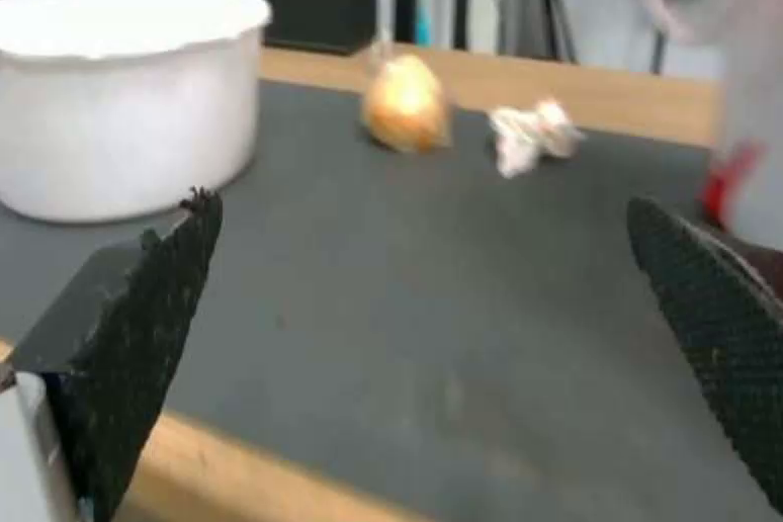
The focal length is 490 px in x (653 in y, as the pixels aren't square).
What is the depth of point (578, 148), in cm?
45.5
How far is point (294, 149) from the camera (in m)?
0.44
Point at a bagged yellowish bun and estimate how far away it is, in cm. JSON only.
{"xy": [405, 104], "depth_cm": 42.3}
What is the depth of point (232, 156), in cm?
37.3
